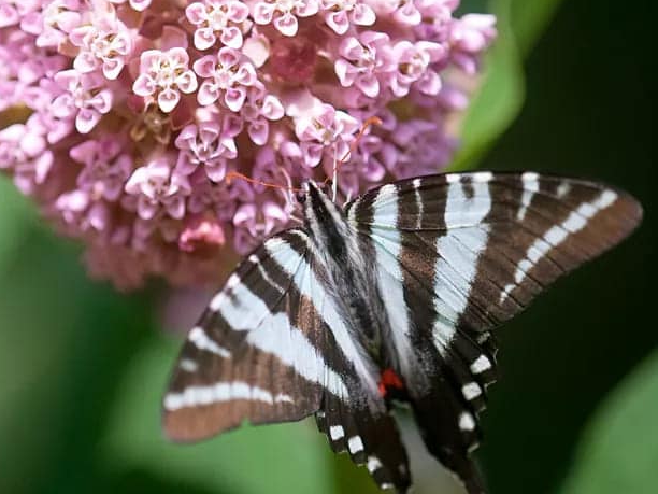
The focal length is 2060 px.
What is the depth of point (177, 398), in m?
0.261
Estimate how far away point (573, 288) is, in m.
0.368
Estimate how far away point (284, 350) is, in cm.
27.4
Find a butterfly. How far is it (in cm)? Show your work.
Location: (392, 326)
Edge pixels: (173, 439), (612, 187)
Apparent size = √((612 - 173)² + (439 - 187)²) = 506 px
Physical size ≈ 6.8 cm
Depth = focal length × physical size / apparent size = 2060 × 6.8 / 506 = 27.7 cm
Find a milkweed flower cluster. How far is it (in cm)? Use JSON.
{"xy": [226, 26], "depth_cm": 25.5}
